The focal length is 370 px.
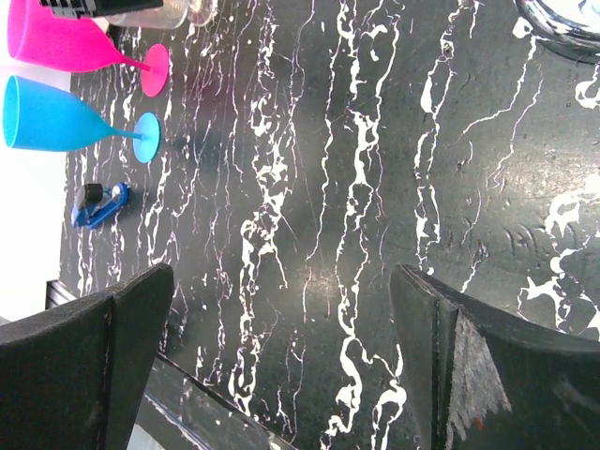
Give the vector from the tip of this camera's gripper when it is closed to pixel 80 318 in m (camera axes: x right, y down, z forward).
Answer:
(-0.043, 0.004, -0.064)

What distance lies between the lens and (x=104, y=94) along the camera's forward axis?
644 millimetres

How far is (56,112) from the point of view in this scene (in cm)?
42.8

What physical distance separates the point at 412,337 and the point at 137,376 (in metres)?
0.09

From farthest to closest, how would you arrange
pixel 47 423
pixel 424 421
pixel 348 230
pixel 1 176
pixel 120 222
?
1. pixel 1 176
2. pixel 120 222
3. pixel 348 230
4. pixel 424 421
5. pixel 47 423

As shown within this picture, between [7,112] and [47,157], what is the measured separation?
13.96 inches

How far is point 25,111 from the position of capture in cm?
40.2

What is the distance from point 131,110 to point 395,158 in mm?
463

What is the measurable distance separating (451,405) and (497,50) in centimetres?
25.1

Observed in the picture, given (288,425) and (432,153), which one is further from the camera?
(288,425)

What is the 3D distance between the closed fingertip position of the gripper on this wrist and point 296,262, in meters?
0.22

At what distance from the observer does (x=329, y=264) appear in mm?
340

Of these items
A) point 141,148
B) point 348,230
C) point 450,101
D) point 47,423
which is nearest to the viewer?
point 47,423

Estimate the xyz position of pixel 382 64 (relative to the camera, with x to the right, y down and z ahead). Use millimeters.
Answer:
(68, -137, 307)

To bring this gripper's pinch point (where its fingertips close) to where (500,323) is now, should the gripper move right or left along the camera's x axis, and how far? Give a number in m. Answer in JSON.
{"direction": "right", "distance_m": 0.054}

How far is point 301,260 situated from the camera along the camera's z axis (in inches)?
14.21

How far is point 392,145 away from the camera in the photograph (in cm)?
30.1

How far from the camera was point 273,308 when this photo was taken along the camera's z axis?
38.5cm

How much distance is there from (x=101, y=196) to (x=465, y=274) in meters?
0.53

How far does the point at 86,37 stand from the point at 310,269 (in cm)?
38.7

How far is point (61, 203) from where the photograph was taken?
0.79 m

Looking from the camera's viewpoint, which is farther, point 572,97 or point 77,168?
point 77,168

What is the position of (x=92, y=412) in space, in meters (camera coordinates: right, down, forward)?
(-0.050, 0.044, 0.088)

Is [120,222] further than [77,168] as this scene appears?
No

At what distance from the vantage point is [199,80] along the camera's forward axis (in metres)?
0.47

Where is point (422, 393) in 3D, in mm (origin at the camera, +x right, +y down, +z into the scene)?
(38, 51, 114)

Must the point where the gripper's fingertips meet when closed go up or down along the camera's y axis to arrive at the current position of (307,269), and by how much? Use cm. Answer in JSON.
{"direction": "down", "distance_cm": 2.3}
